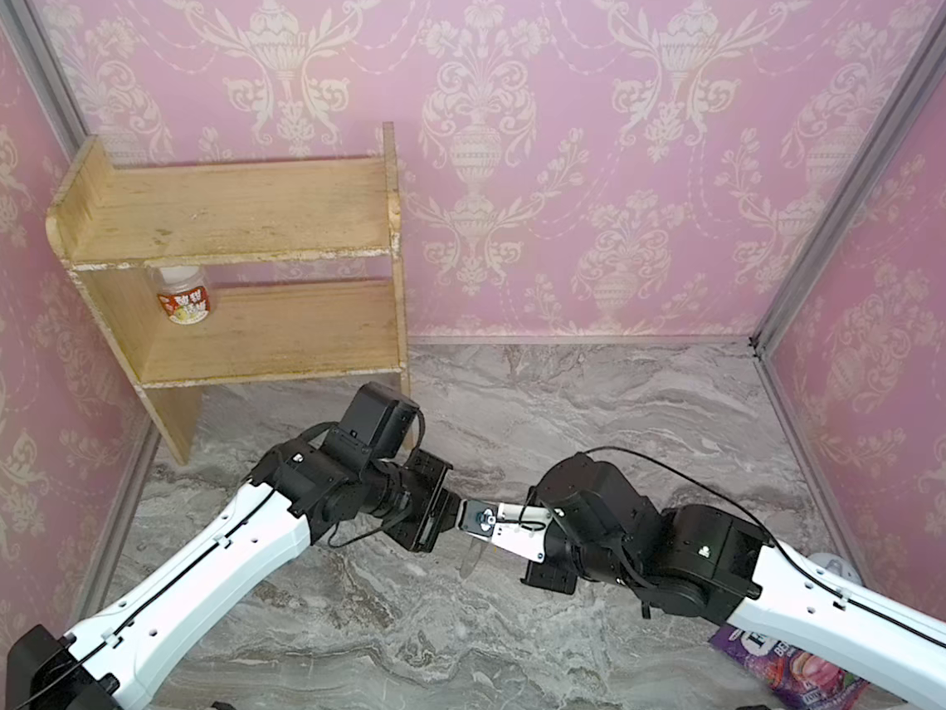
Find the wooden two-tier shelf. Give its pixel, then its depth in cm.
(252, 271), 115.7 cm
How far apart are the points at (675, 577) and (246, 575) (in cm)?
33.4
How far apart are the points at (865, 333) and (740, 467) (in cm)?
28.8
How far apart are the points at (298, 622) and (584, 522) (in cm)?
53.0
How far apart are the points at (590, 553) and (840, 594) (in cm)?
18.7
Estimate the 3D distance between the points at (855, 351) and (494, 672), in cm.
78.3
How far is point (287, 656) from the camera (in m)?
0.847
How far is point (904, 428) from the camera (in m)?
0.916
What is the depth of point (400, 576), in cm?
92.2
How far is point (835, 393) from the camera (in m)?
1.066
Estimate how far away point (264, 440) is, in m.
1.081
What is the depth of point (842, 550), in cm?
97.4
